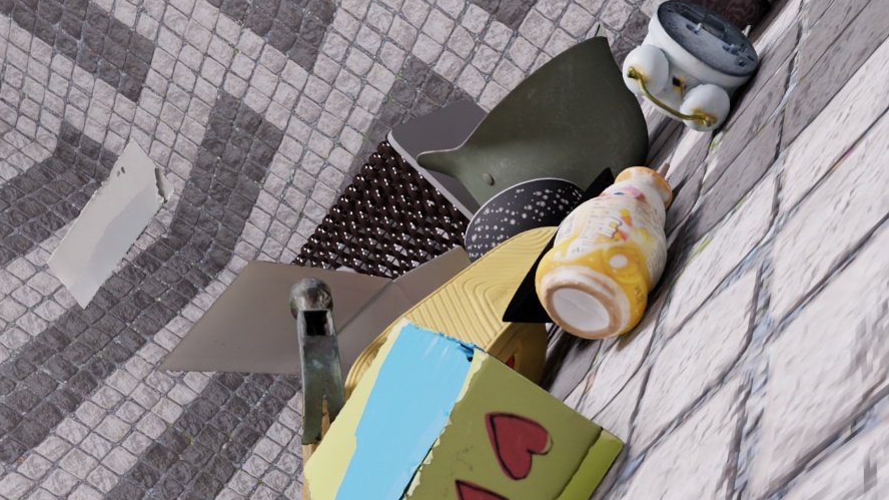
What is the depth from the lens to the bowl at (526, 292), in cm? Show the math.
Edge pixels: (611, 170), (524, 323)
True size parallel to the image plane ≈ 11.8 cm
Size in the image = √((611 - 524)² + (323 - 170)²) = 176 px
Focal length ≈ 920 px
Distance from the camera = focal length × true size / size in the image = 920 × 11.8 / 176 = 61.7 cm
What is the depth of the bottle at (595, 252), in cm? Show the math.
Edge pixels: (647, 167), (571, 334)
True size parallel to the image plane ≈ 10.3 cm
Size in the image = √((647 - 571)² + (334 - 167)²) = 183 px
Distance from the camera = focal length × true size / size in the image = 920 × 10.3 / 183 = 51.8 cm
